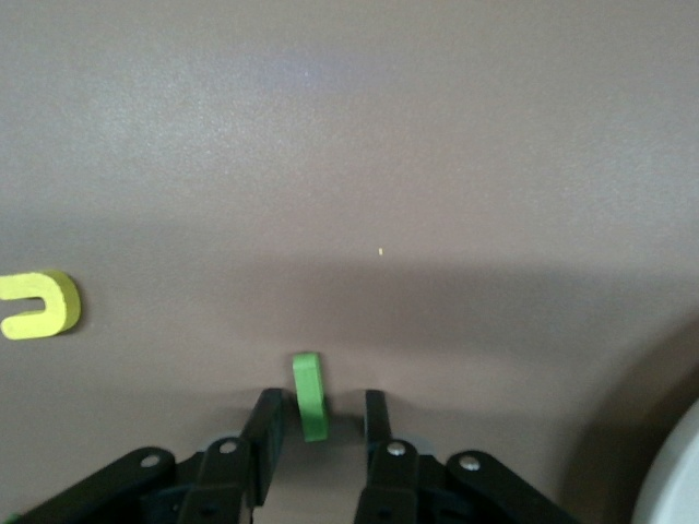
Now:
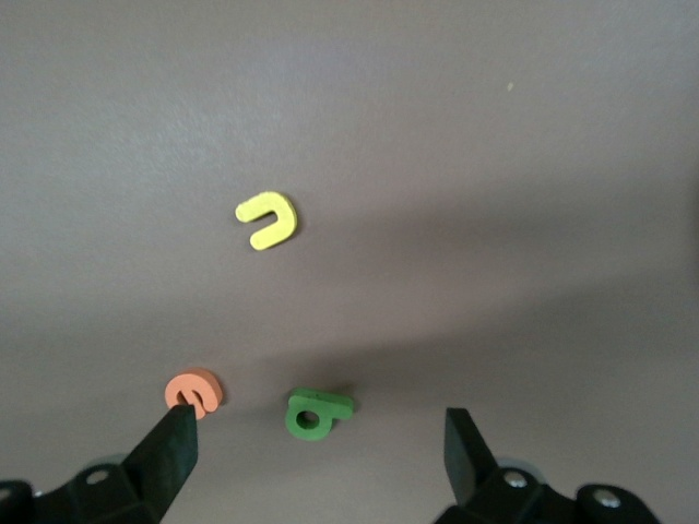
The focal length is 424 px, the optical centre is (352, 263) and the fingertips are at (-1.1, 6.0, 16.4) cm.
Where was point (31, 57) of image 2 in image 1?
out of view
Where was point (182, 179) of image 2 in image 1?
out of view
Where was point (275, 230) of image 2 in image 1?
[39, 322]
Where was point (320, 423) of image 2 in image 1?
out of view
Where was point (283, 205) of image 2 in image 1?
[55, 294]
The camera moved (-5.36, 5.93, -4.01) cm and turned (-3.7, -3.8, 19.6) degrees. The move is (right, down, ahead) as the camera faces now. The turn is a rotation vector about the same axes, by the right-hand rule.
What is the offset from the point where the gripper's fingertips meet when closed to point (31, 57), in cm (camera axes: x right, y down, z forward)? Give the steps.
Same point in image 1: out of view, so can't triangulate
Estimated depth ≈ 19.1 cm
Right of the camera ≈ -14.6 cm
Down from the camera ≈ -9.4 cm
Offset = (right, down, depth) - fingertips = (-14.6, -9.4, 19.1) - (-1.1, 6.0, 16.4) = (-13.5, -15.4, 2.7) cm
Between the fingers? no
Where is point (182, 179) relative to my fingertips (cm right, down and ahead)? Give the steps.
Same point in image 1: out of view, so can't triangulate
Estimated depth ≈ 19.9 cm
Right of the camera = (x - centre x) · depth / focal length = (182 - 352) · 19.9 / 424 = -8.0 cm
Down from the camera = (y - centre y) · depth / focal length = (179 - 263) · 19.9 / 424 = -3.9 cm
Offset = (right, down, depth) - fingertips = (-8.0, -3.9, 19.9) - (-1.1, 6.0, 16.4) = (-6.9, -9.9, 3.5) cm
Between the fingers? no
